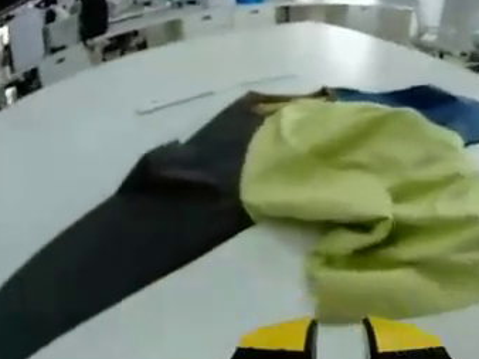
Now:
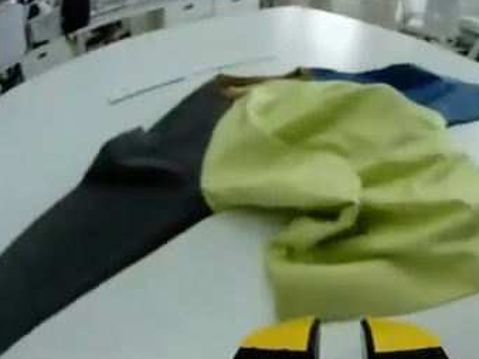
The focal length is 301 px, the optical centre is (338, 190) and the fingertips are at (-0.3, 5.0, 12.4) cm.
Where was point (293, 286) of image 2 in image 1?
[332, 291]
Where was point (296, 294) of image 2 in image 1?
[335, 298]
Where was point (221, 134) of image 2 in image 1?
[257, 150]
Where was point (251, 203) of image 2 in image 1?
[291, 216]
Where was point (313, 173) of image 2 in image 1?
[348, 190]
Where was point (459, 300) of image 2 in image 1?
[475, 305]
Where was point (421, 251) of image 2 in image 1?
[443, 261]
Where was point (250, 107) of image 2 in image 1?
[282, 125]
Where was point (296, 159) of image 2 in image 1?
[331, 176]
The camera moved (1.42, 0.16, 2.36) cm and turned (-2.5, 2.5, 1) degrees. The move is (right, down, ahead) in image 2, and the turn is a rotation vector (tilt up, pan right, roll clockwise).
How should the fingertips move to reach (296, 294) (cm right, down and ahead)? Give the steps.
Same point in image 1: (335, 298)
Lens distortion: small
With the camera's turn undone = (335, 298) rotated by (2.5, -2.5, -1) degrees = (324, 284)
Shift in x = 324 − 296 = 28 px
Pixels from centre = 324 − 338 = -14 px
Depth = (focal length × move right − pixels from centre × move ahead) / shift = (301 × 1.42 − (-14) × 2.36) / 28 = (427.42 − (-33.04)) / 28 = 460.46 / 28 = 16.4 cm
Right of the camera ≈ -2.4 cm
Down from the camera ≈ 5.9 cm
From the fingertips = (right, down, depth) − fingertips = (-2.4, 5.9, 16.4) − (-0.3, 5.0, 12.4) = (-2.1, 0.9, 4.0) cm
Is that point where the fingertips would close? no
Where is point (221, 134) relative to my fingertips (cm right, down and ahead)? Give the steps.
Same point in image 1: (257, 150)
Lens distortion: too large to triangulate
Depth by eye ≈ 26.1 cm
Right of the camera ≈ -10.8 cm
Down from the camera ≈ -5.2 cm
From the fingertips = (right, down, depth) − fingertips = (-10.8, -5.2, 26.1) − (-0.3, 5.0, 12.4) = (-10.5, -10.2, 13.7) cm
Is that point where the fingertips would close? no
